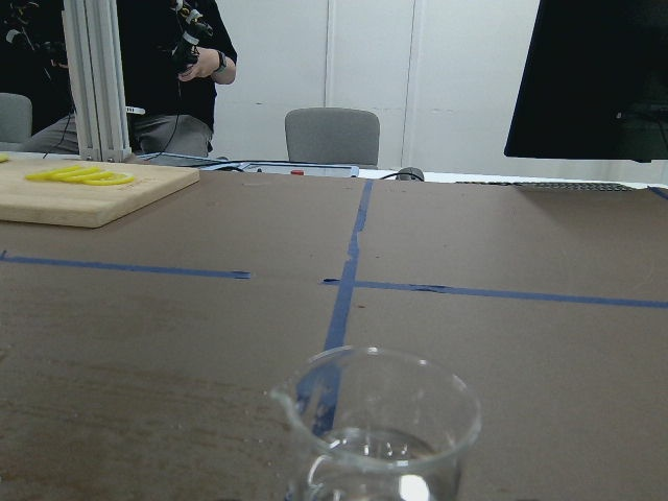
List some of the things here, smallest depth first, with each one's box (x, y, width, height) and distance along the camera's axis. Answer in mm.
- clear glass beaker: [270, 347, 211, 154], 203 mm
- wooden cutting board: [0, 158, 199, 70], 465 mm
- yellow ring: [82, 174, 53, 12], 560 mm
- black monitor: [504, 0, 164, 162], 728 mm
- gray chair: [285, 108, 95, 60], 2142 mm

